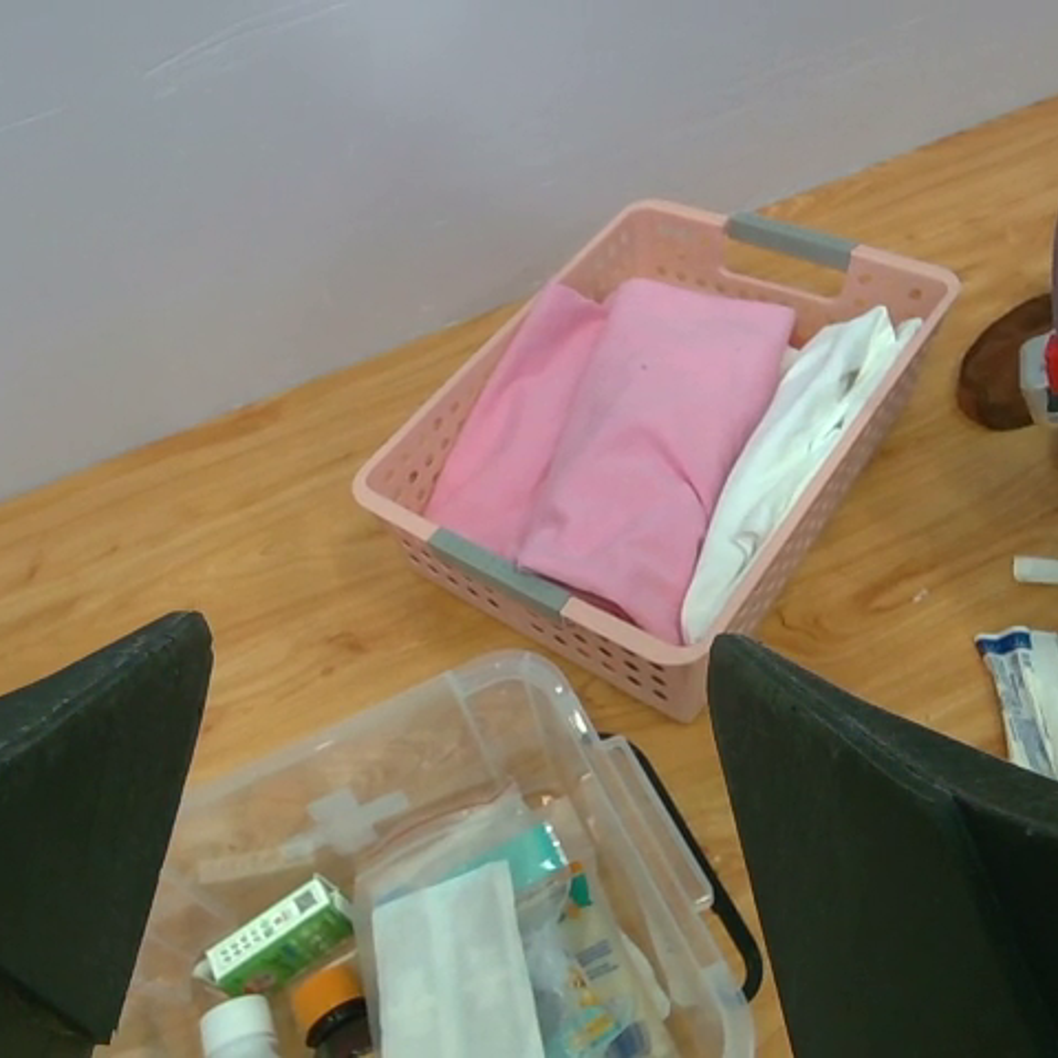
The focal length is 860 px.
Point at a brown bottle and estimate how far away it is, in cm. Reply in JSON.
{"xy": [329, 1003], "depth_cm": 34.7}
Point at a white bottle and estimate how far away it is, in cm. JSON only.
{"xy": [252, 1019], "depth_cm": 35.0}
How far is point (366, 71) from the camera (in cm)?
51.5
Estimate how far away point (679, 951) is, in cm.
27.0
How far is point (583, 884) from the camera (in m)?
0.347
